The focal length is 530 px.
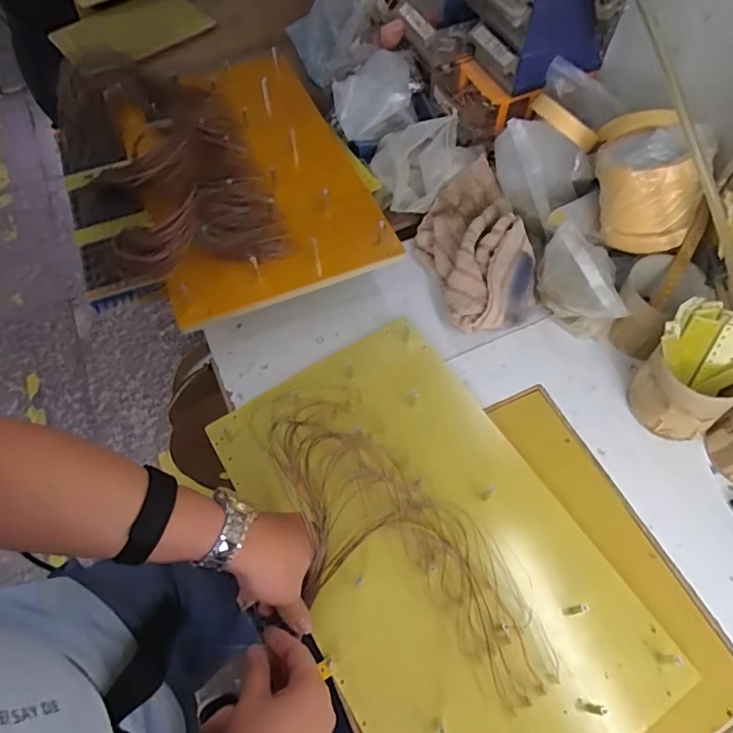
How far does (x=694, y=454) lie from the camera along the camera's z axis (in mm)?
616

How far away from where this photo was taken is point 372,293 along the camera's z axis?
0.750 metres

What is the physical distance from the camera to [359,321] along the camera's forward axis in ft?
2.380

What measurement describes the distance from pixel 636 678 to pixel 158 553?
454 millimetres

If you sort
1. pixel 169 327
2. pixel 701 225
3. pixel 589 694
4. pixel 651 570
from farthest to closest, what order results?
pixel 169 327 → pixel 701 225 → pixel 651 570 → pixel 589 694

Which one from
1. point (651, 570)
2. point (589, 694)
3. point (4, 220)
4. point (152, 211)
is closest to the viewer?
point (589, 694)

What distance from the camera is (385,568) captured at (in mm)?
541

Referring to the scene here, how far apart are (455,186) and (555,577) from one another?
0.522 meters

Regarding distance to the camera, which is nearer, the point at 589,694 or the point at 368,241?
the point at 589,694

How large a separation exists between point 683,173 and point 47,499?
2.276 ft

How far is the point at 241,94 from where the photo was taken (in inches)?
32.51

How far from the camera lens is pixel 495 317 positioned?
67.1 centimetres

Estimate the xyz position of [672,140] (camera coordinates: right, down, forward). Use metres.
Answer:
(0.356, -0.262, 0.612)

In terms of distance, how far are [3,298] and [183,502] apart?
1.717 m

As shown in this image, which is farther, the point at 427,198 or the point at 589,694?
the point at 427,198

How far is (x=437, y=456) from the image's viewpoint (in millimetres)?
621

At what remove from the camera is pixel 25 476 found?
337mm

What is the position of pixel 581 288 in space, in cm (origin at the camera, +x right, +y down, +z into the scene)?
(26.5, -9.6, 64.9)

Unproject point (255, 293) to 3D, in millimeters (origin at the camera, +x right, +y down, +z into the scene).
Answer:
(-135, -88, 638)

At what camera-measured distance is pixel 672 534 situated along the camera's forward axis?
0.572m

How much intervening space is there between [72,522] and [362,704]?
0.322 meters

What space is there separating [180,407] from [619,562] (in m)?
0.572

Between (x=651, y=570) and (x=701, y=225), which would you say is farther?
(x=701, y=225)
